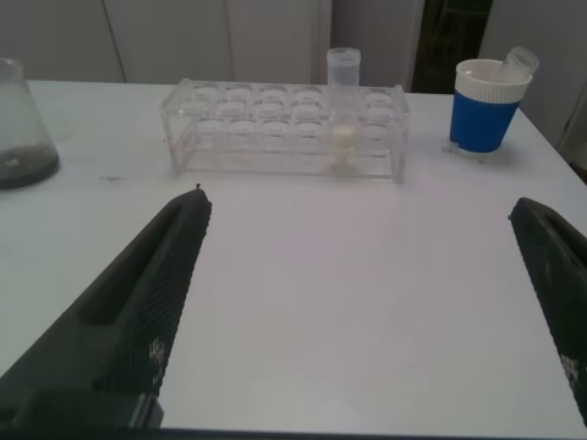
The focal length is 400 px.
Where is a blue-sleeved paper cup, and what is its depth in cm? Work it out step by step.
Position in the image: (489, 95)
Edge pixels: (459, 150), (499, 61)
Span in the image = √((499 - 459)² + (150 - 61)²) = 98 px
Real span ≈ 10.6 cm
Distance from the camera = focal length · real span / span in the image = 400 · 10.6 / 98 = 43.3 cm
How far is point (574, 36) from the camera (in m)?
1.35
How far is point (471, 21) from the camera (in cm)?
260.1
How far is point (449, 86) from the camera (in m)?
2.57
